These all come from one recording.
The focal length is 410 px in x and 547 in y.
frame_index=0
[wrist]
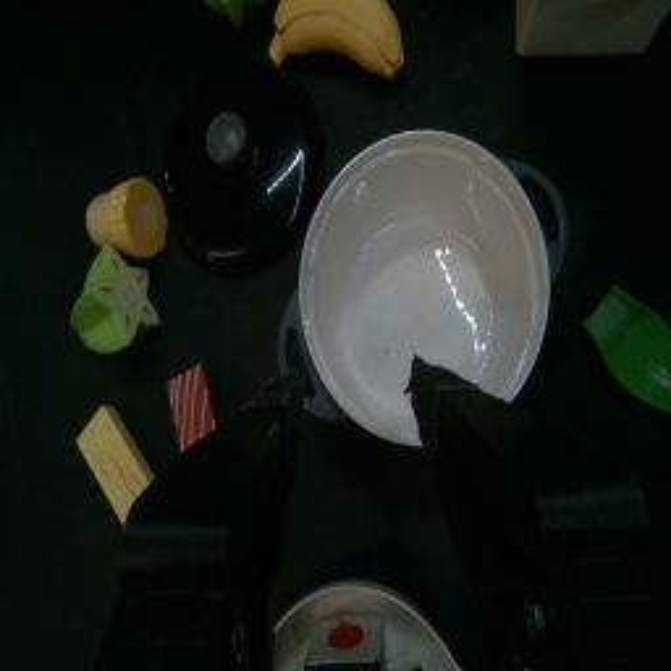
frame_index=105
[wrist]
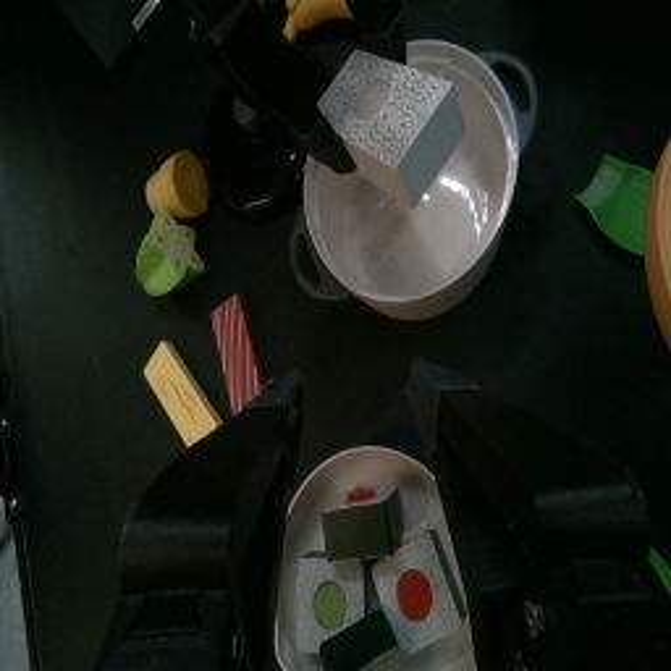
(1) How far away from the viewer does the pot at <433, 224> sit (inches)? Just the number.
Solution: 10.7
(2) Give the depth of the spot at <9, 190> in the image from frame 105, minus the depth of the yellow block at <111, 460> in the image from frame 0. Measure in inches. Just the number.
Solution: 8.0
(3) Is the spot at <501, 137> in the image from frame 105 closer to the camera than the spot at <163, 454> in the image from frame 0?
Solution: Yep.
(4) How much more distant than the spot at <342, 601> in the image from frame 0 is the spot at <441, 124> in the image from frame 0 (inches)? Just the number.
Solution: 2.3
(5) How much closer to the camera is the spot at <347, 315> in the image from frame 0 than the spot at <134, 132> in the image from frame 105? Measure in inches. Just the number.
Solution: 6.1
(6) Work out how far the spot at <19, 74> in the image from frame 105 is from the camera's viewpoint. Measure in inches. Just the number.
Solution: 19.6
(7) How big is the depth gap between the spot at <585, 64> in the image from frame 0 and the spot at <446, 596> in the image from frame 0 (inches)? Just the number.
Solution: 1.6
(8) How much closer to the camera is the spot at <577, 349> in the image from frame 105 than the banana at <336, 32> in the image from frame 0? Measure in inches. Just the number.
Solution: 1.5
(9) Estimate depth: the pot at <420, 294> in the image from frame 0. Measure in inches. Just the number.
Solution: 9.9
